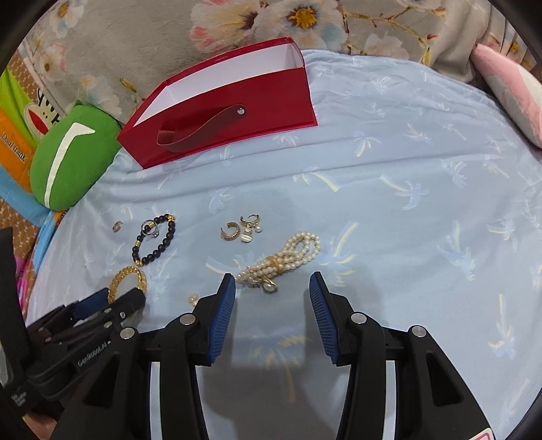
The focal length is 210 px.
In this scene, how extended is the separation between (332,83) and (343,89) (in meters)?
0.028

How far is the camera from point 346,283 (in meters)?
0.135

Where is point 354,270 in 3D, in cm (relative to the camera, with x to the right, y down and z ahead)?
(5.8, 3.1, 13.9)

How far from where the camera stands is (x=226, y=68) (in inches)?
14.62

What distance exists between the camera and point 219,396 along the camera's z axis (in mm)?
106

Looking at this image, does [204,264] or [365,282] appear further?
[204,264]

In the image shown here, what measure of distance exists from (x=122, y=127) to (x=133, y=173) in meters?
0.327

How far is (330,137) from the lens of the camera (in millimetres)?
242

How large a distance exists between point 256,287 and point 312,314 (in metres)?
0.045

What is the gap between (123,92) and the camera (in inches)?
15.11

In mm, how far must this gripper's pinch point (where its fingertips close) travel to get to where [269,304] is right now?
20

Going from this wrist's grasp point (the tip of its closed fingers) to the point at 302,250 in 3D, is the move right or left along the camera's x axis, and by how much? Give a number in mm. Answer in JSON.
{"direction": "right", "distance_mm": 22}

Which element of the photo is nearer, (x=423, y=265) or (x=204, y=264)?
(x=423, y=265)

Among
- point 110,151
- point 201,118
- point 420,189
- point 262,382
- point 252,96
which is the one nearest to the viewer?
point 262,382

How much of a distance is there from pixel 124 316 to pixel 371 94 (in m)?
0.468

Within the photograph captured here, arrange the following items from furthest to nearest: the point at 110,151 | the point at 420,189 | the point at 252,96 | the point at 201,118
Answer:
the point at 110,151 > the point at 201,118 > the point at 252,96 > the point at 420,189

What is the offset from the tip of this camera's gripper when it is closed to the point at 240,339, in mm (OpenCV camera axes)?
(-23, 41, 0)

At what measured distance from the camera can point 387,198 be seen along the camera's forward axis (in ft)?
0.549

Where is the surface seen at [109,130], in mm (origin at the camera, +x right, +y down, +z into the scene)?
(-478, -286, 431)

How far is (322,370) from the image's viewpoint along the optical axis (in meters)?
0.105

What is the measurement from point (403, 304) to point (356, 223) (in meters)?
0.075

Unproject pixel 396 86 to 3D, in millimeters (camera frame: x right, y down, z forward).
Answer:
(239, -272, 284)

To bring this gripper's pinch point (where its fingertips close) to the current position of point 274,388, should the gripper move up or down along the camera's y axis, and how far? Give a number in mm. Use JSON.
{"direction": "down", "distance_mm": 64}

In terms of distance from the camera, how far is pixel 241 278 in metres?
0.155

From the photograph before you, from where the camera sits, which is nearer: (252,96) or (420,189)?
(420,189)

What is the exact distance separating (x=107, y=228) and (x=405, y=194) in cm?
39.8

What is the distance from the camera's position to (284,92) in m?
0.225
